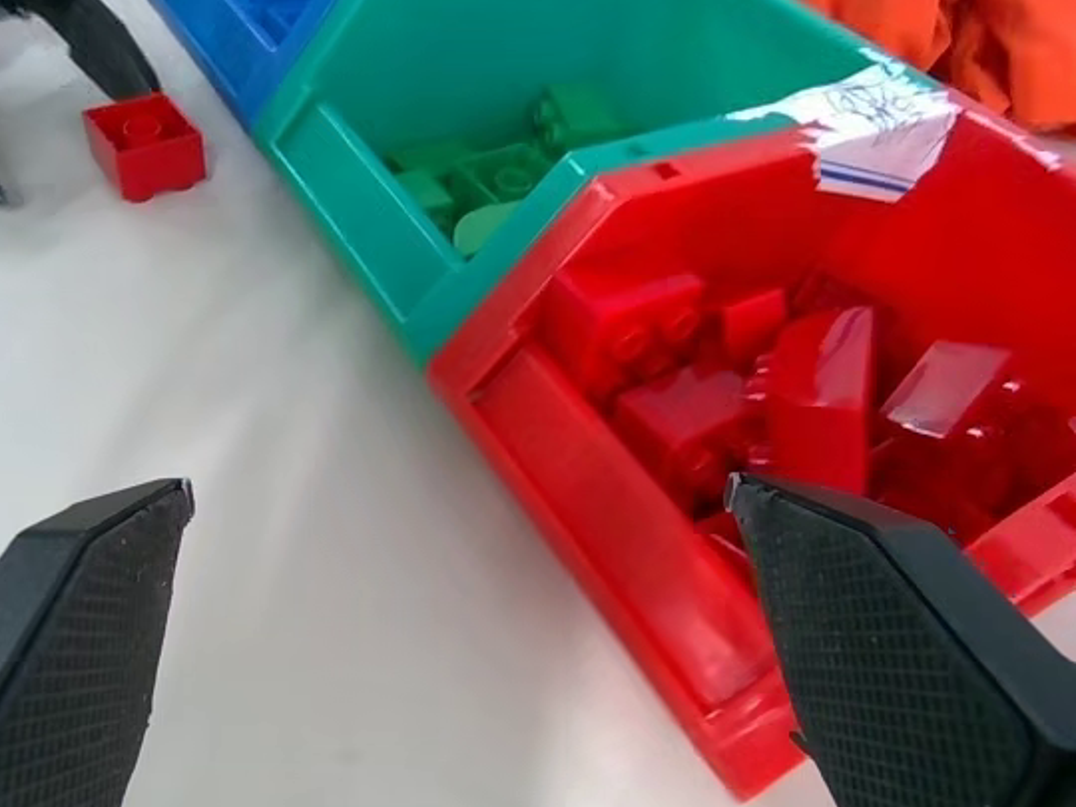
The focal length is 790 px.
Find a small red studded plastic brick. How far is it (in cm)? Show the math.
Pixel: (148, 148)
Opposite edges: (96, 161), (197, 132)
Size in the image = sqrt((197 - 96)^2 + (161 - 132)^2) = 105 px
Actual size: about 3.8 cm
Distance = focal length * actual size / size in the image = 790 * 3.8 / 105 = 28.6 cm
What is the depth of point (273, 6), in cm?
32.6
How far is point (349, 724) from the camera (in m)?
0.184
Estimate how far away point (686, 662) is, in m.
0.164
